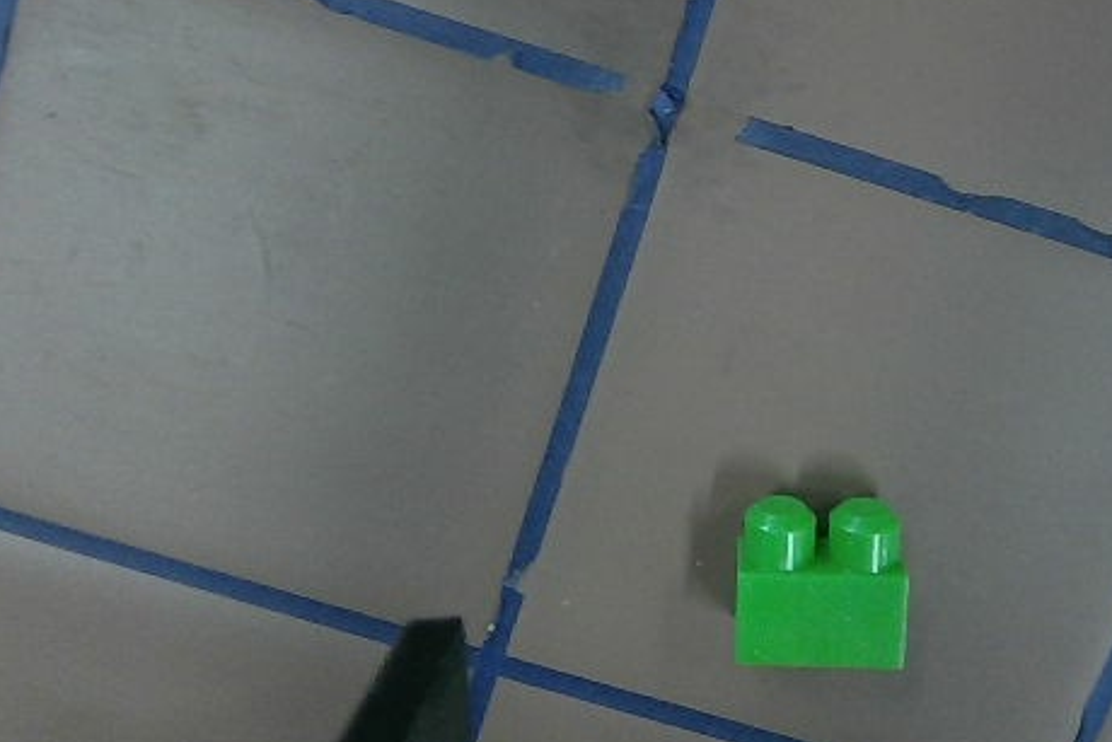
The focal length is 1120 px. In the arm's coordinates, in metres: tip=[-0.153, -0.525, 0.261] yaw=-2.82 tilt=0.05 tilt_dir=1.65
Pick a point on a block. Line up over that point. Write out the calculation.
Block: at (820, 600)
Where the gripper would land: (763, 276)
Gap right in the image ≈ 0.018 m
Gap up in the image ≈ -0.116 m
Image right, in the arm's axes = (cos(yaw), sin(yaw)) = (cos(-2.82), sin(-2.82)) = (-0.949, -0.316)
Image up, in the arm's axes = (-sin(yaw), cos(yaw)) = (0.316, -0.949)
Move = gap right * image right + gap up * image up = 0.018 * (-0.949, -0.316) + (-0.116) * (0.316, -0.949) = (-0.054, 0.104) m
Goal = tip + move = (-0.153, -0.525) + (-0.054, 0.104) = (-0.207, -0.421) m
Length of the move = sqrt((-0.054)^2 + 0.104^2) = 0.117 m
Lined up already (within 0.02 m)? 0.117 >= 0.02, so no
